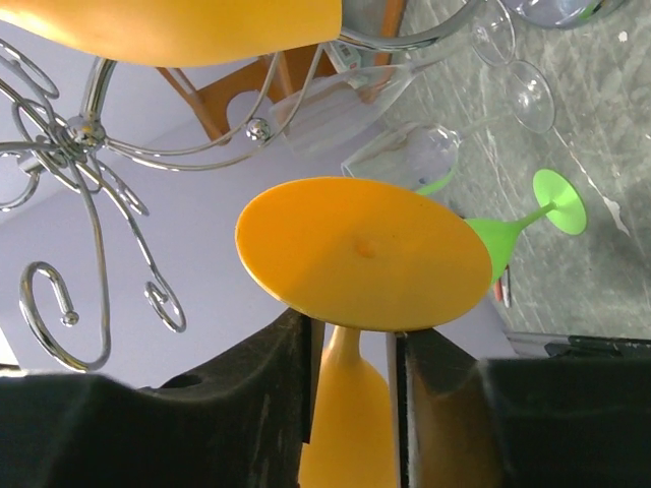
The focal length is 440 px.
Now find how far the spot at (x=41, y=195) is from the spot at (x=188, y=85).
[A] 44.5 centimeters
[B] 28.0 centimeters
A
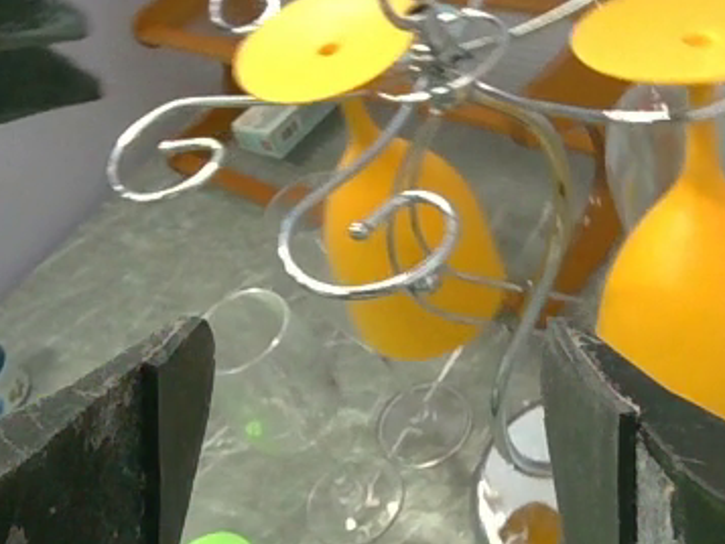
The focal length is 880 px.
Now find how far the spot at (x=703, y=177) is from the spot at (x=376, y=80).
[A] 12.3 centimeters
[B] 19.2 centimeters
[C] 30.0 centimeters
A
